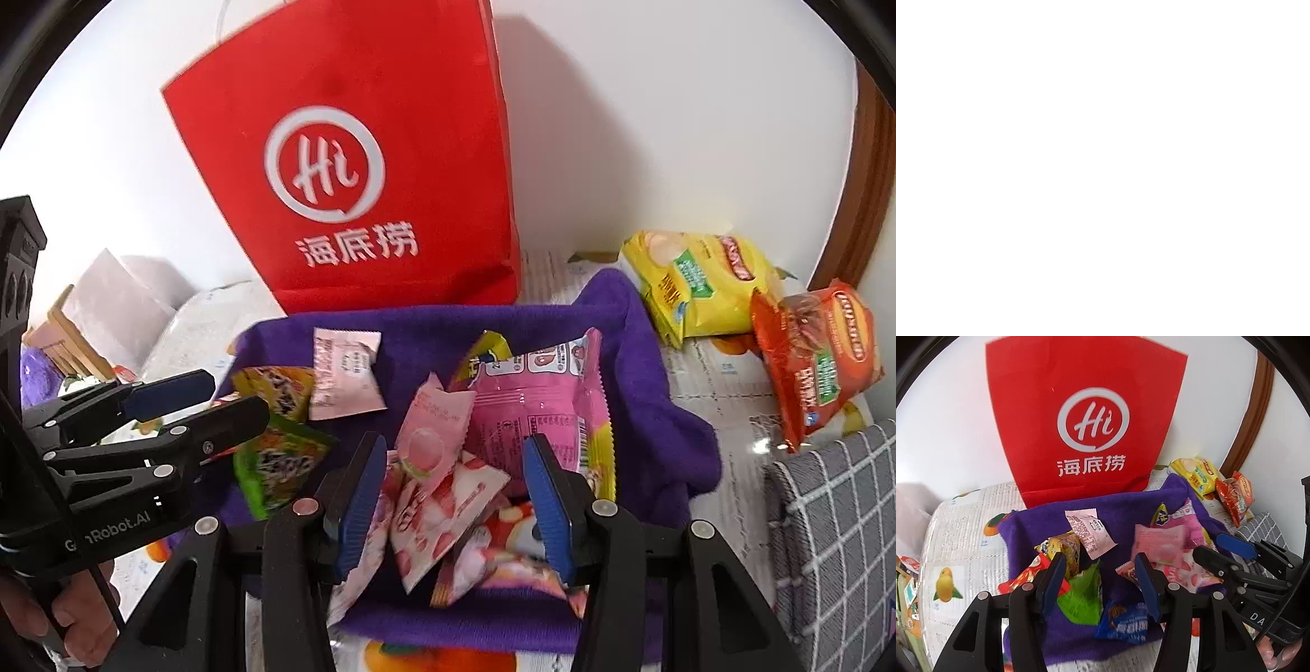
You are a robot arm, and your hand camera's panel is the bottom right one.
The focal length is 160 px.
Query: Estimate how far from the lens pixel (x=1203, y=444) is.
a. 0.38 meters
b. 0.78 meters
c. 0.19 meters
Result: a. 0.38 meters
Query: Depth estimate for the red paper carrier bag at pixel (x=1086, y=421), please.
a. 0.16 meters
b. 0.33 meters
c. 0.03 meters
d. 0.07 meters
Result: a. 0.16 meters
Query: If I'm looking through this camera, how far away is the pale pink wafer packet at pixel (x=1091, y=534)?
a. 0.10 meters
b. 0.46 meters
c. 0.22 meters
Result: c. 0.22 meters
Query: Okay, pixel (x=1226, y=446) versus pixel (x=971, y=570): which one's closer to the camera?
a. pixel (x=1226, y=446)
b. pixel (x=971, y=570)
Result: b. pixel (x=971, y=570)
